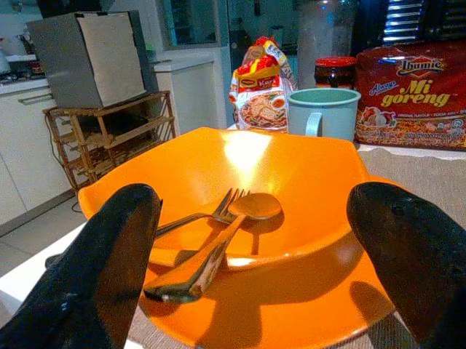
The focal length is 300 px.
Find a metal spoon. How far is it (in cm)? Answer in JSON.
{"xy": [183, 285], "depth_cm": 8.8}
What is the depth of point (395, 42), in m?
0.484
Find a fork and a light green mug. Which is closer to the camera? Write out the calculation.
Fork: at (220, 214), depth ~ 24.4 cm
Light green mug: at (319, 112), depth ~ 30.6 cm
Depths: 24.4 < 30.6
Closer: fork
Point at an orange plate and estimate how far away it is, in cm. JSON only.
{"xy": [191, 183], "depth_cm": 26.5}
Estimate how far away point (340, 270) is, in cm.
17.7
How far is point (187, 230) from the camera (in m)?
0.233
